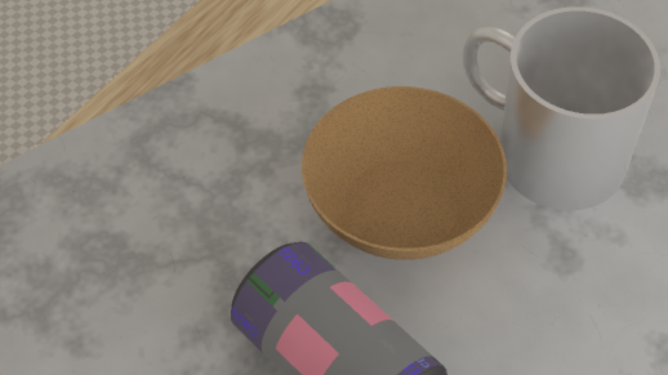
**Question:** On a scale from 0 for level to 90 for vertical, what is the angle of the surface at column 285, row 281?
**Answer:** 8 degrees

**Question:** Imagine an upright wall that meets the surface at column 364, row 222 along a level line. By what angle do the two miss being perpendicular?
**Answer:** 0 degrees

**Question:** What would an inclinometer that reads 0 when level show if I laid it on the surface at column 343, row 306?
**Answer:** 16 degrees

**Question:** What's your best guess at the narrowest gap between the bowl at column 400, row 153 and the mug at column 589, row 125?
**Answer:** 11 mm

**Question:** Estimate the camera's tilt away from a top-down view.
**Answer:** 36 degrees

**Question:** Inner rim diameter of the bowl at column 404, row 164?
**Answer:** 125 mm

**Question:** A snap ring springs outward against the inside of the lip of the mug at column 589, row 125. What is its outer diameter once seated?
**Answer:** 85 mm

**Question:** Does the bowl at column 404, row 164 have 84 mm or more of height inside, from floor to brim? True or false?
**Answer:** false

